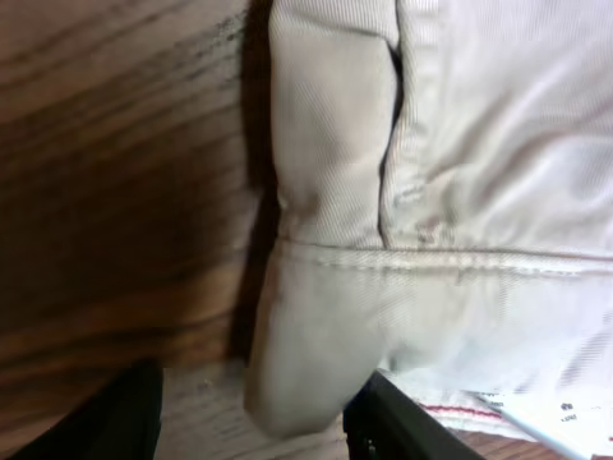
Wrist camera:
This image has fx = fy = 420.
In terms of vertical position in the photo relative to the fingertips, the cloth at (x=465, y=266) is further up.
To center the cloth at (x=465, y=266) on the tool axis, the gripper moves 4.8 cm right and 2.4 cm up.
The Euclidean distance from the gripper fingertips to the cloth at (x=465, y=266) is 5.5 cm.
